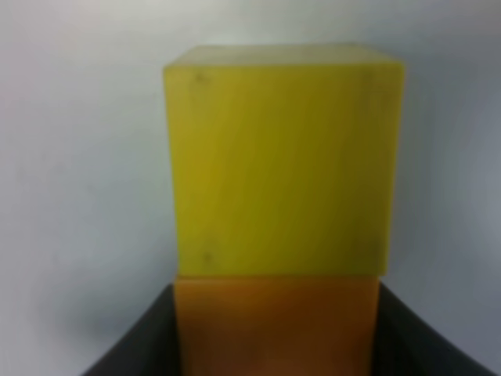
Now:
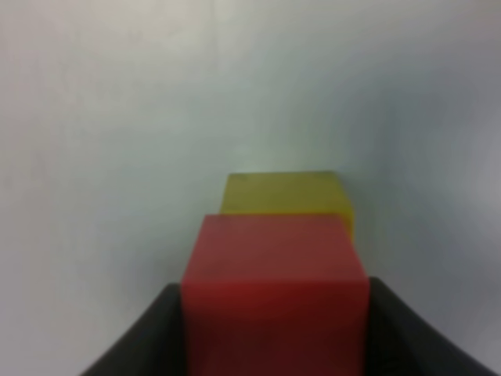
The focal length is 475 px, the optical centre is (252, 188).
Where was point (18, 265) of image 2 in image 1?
out of view
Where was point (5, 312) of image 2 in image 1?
out of view
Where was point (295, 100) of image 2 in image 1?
out of view
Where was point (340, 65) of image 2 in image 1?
out of view
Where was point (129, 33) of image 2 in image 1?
out of view
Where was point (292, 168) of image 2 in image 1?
[305, 28]
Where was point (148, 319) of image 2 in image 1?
on the gripper
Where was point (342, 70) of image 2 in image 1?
out of view
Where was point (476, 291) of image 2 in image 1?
out of view
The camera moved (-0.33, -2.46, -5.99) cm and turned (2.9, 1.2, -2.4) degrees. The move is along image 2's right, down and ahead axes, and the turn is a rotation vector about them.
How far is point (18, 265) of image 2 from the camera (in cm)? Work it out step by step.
Same point in image 1: out of view, so can't triangulate
Estimated depth ~ 18.1 cm
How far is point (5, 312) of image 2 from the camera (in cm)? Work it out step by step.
Same point in image 1: out of view, so can't triangulate
Estimated depth ~ 18.5 cm
